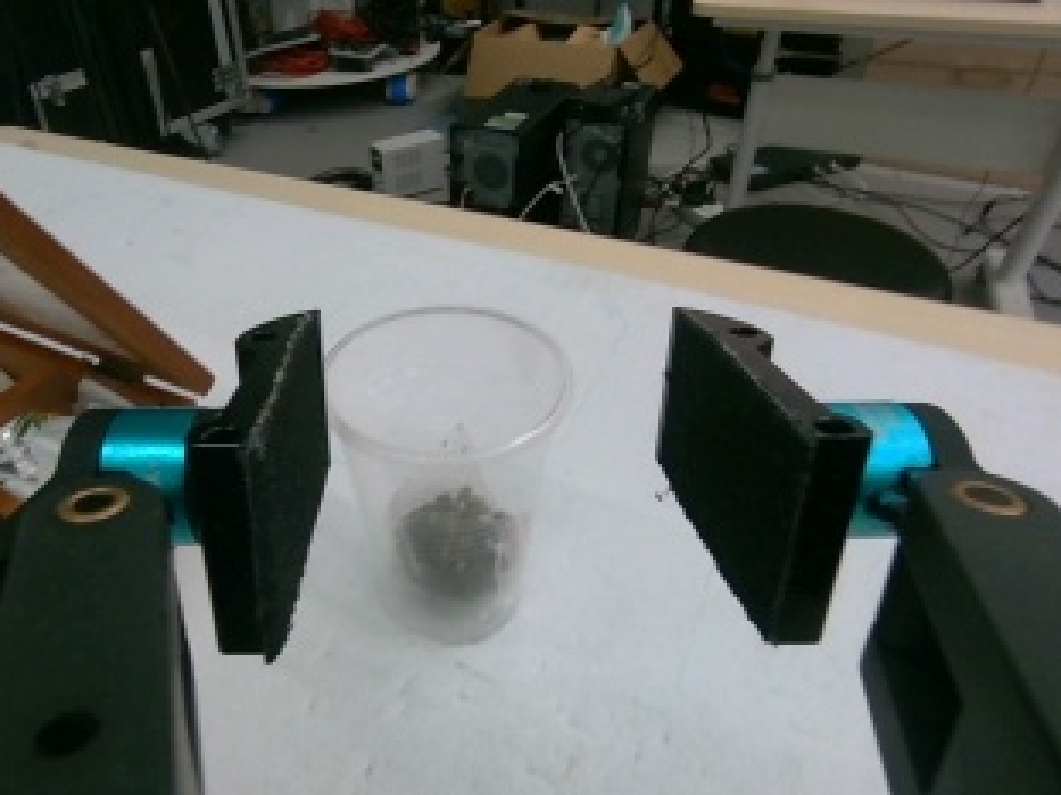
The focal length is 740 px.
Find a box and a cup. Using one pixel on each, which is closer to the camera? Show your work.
Box: at (540, 46), depth ≈ 238.5 cm
Cup: at (448, 377), depth ≈ 23.5 cm
Comparison: 23.5 < 238.5
Closer: cup
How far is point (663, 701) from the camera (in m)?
0.229
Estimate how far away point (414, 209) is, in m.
0.535
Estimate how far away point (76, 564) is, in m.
0.066
